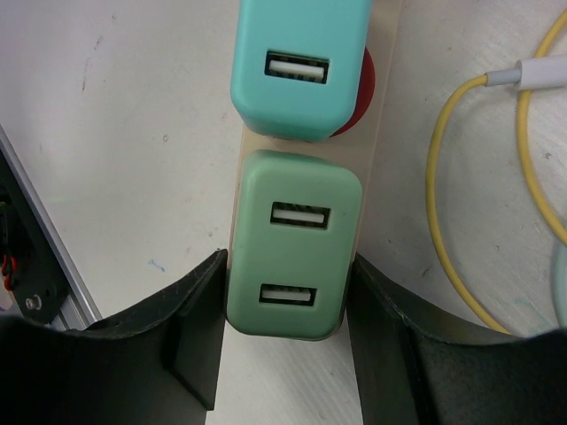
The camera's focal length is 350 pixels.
> From the tips of the fingers, how far forward along the approach axis is the beige socket strip, in centimeters?
around 1.9 cm
> Sideways, where's the beige socket strip compared to the fingertips, in centimeters?
right: 2.4 cm
